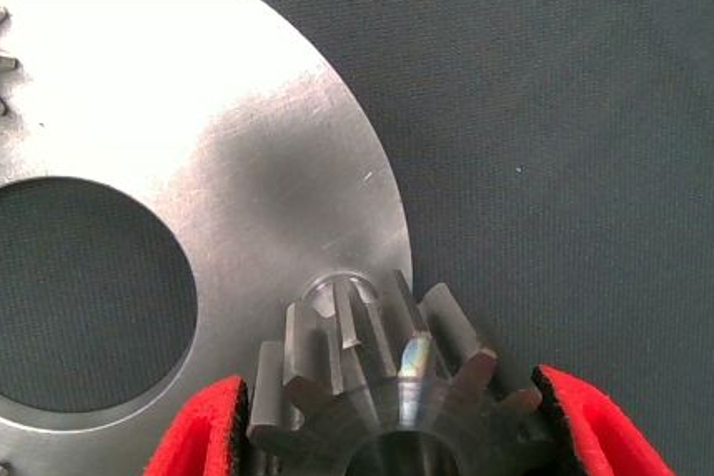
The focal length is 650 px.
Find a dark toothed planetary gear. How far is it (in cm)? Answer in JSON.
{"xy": [398, 438], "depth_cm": 8.4}
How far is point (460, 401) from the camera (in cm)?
8.1
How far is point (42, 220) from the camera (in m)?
0.124
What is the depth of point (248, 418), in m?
0.091
